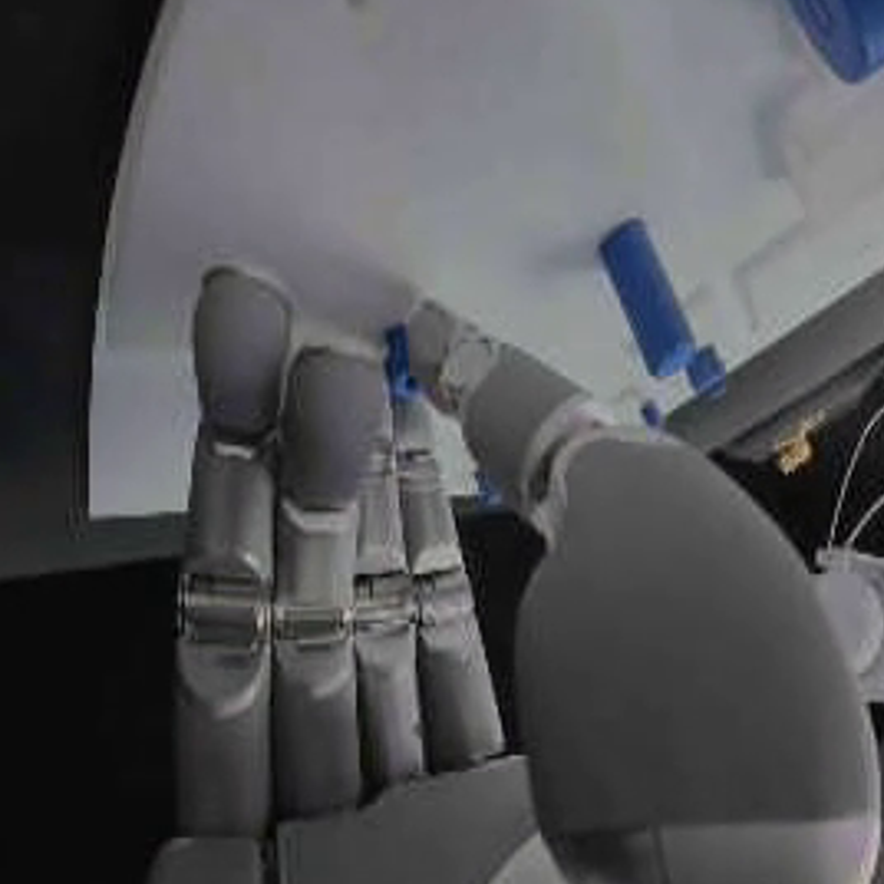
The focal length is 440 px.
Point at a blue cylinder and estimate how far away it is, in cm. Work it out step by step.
Pixel: (654, 311)
Endpoints: (619, 228), (678, 371)
Size in the image = √((678 - 619)² + (371 - 228)²) = 155 px
Real size ≈ 3.9 cm
Distance from the camera = focal length × real size / size in the image = 440 × 3.9 / 155 = 11.1 cm
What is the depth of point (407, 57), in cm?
6.6
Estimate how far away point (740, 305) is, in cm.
22.3
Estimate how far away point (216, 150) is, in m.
0.063
